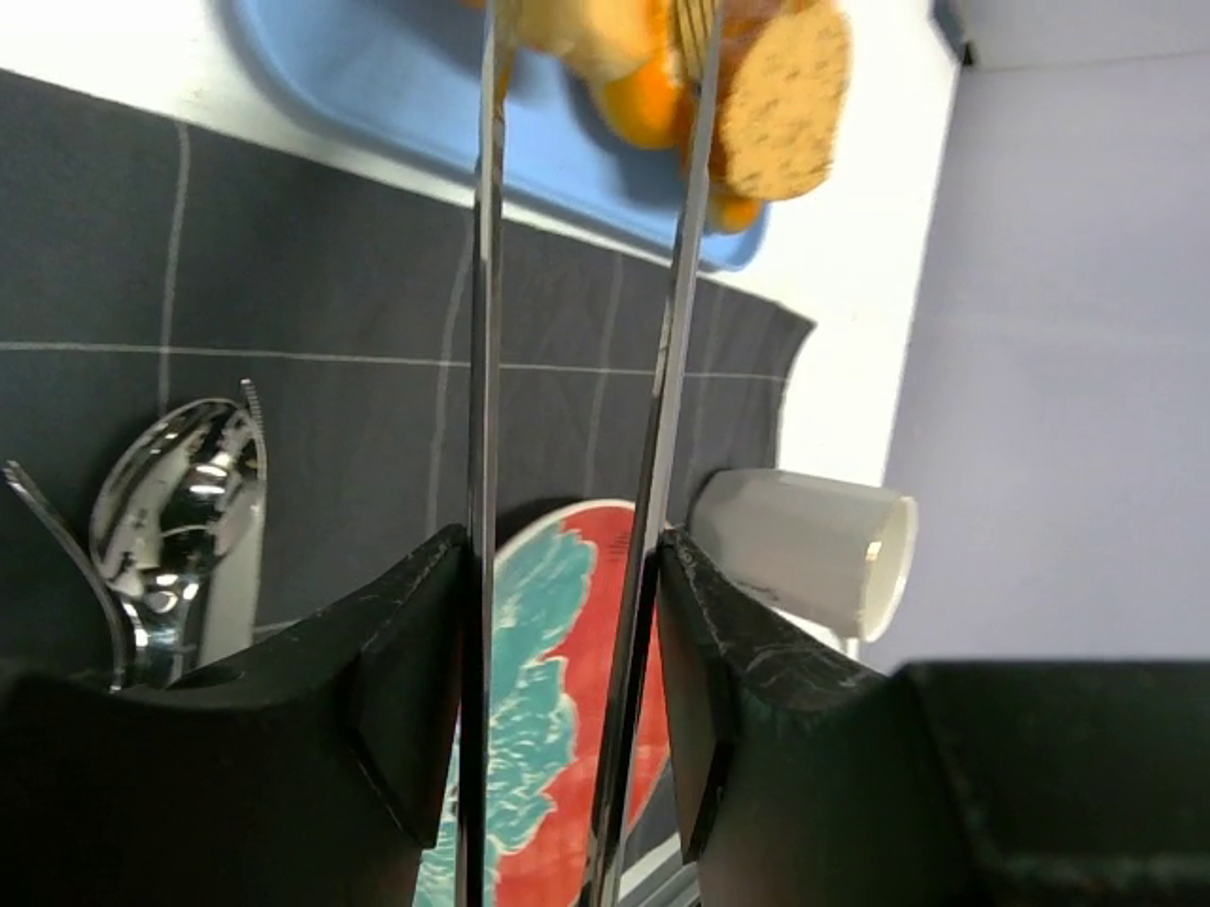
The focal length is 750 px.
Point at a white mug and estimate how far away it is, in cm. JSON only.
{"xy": [813, 547], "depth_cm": 39.4}
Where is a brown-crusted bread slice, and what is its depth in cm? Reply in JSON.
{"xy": [787, 74], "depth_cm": 30.7}
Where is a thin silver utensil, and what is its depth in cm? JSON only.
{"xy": [639, 556], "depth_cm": 13.9}
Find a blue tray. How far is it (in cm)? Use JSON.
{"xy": [384, 70], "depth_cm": 23.1}
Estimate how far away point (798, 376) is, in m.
0.535
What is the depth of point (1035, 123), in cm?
72.4
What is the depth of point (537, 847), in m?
0.367
